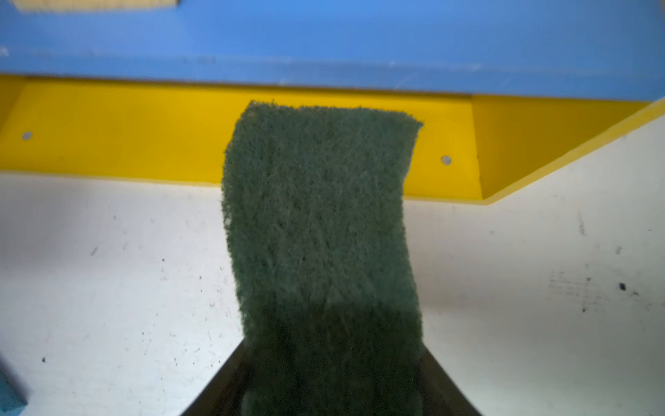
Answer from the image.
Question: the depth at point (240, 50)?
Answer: The depth is 0.097 meters.

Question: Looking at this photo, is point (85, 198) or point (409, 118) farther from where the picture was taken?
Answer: Point (85, 198), it's more distant.

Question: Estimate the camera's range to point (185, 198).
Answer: Around 0.233 meters.

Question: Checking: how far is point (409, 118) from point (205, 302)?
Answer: About 0.213 meters apart.

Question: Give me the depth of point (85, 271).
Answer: Around 0.215 meters.

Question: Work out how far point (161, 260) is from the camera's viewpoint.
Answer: 0.216 meters, roughly.

